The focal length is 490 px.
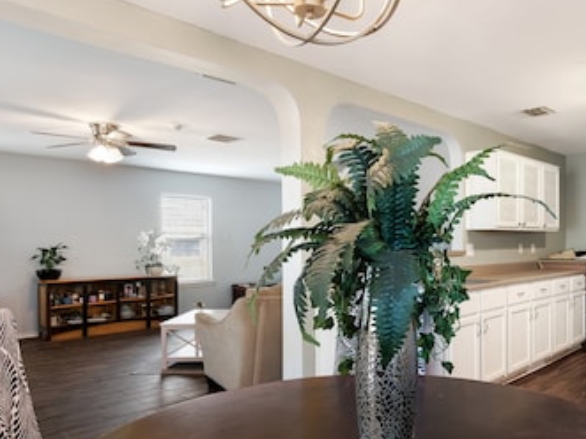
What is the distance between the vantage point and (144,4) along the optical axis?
2.58 m

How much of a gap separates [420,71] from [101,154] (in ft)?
10.2

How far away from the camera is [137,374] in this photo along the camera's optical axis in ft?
15.7

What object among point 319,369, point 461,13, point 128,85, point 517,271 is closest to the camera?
point 461,13

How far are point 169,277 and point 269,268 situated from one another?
22.8ft

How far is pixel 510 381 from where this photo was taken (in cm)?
369

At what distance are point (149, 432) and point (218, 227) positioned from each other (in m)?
7.55

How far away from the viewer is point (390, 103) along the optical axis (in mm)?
3752

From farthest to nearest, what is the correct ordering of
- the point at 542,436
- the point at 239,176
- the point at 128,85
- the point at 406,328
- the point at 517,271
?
1. the point at 239,176
2. the point at 517,271
3. the point at 128,85
4. the point at 542,436
5. the point at 406,328

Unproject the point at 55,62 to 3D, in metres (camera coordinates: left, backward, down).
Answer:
(1.50, -3.62, -1.01)

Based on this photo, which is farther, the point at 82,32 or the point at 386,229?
the point at 82,32

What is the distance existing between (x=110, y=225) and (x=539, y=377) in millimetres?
6155

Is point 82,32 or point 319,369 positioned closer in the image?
point 82,32

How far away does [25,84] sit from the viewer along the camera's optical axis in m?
4.08

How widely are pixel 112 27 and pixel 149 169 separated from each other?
5.62m

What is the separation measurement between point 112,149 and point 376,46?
2.98 meters

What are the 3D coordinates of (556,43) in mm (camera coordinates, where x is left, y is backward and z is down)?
(-1549, -2708, -1029)

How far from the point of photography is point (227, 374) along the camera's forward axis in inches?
151

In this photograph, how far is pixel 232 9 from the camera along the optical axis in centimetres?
256

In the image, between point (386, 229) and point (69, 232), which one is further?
point (69, 232)

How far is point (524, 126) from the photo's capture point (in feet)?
15.1

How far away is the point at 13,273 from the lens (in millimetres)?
6913

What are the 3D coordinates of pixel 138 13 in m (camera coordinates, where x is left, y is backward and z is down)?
(0.70, -2.60, -0.98)
